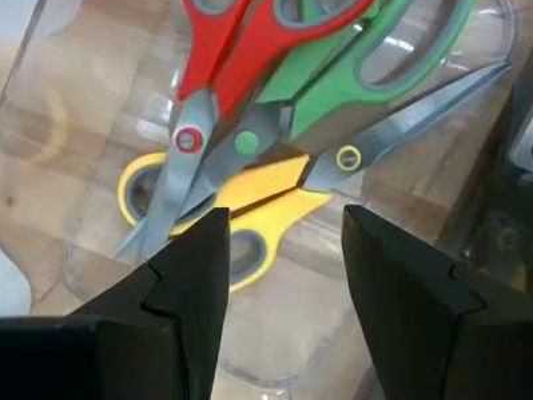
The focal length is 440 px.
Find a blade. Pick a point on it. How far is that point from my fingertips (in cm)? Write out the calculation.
Where the fingertips would meet: at (295, 230), depth: about 10.9 cm
Blade: at (384, 138), depth: about 20.5 cm
Forward = object depth - fingertip depth = 20.5 - 10.9 = 9.6 cm
Right of the fingertips: about 5.1 cm
Down from the fingertips: about -2.7 cm
Distance = sqrt(forward^2 + right^2 + down^2) = sqrt(9.6^2 + 5.1^2 + (-2.7)^2) = 11.2 cm
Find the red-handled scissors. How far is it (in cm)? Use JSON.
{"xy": [230, 63], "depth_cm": 19.3}
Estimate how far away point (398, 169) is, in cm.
21.0
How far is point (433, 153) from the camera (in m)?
0.21
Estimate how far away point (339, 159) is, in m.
0.21
